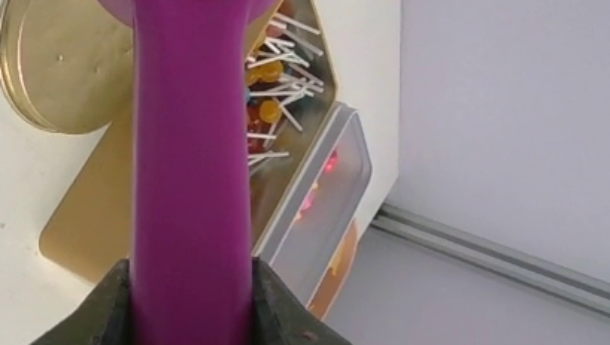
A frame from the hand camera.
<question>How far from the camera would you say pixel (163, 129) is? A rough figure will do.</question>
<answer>121 mm</answer>
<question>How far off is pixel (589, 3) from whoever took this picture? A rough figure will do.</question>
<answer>549 mm</answer>
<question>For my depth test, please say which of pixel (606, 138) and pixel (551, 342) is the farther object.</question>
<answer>pixel (551, 342)</answer>
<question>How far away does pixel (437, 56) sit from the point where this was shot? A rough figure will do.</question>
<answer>651 mm</answer>
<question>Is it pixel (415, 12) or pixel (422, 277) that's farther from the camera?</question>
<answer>pixel (422, 277)</answer>
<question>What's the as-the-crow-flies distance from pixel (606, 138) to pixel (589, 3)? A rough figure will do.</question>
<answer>137 mm</answer>
